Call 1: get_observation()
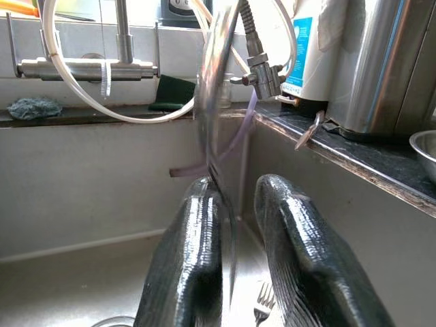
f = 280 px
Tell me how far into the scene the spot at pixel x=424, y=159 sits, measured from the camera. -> Its depth is about 23.3 cm.
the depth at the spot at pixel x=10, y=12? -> 36.6 cm or so.
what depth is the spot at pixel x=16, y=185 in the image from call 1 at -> Roughly 40.2 cm.
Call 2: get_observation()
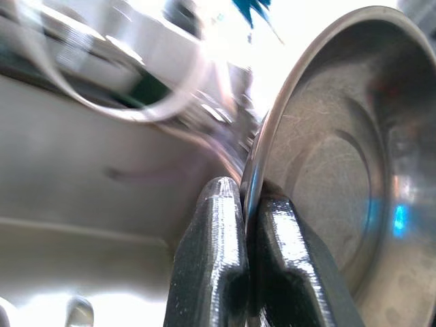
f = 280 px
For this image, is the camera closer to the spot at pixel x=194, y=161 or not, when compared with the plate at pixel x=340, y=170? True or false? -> False
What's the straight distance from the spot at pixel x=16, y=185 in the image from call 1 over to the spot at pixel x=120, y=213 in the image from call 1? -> I'd say 15.8 cm.
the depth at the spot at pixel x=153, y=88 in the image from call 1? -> About 46.8 cm.
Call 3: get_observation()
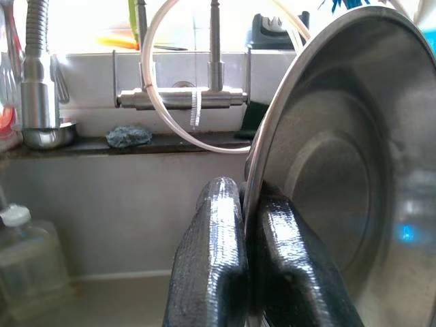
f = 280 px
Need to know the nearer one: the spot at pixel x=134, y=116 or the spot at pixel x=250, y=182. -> The spot at pixel x=250, y=182, by the look of it.
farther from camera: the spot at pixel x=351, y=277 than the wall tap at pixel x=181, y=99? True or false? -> False
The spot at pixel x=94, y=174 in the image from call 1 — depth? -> Approximately 43.7 cm.
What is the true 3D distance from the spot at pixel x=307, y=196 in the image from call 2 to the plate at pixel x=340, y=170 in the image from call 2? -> About 3.2 cm, straight-line.
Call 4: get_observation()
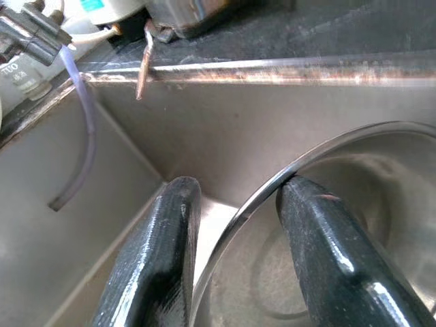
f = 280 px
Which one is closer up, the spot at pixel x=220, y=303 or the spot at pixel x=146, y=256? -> The spot at pixel x=146, y=256 is nearer.
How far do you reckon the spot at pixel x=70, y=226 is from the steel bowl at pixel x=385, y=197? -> About 39.8 cm.
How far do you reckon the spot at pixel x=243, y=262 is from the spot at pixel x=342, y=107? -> About 10.8 cm, straight-line.
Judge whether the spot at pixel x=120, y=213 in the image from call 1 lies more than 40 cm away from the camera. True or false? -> True
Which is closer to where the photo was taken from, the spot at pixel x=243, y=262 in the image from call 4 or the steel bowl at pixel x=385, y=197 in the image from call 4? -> Going with the spot at pixel x=243, y=262 in the image from call 4.
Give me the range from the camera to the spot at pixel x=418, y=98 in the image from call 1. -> That's 32.9 cm.
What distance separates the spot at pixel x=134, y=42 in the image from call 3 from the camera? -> 42.7 cm from the camera.
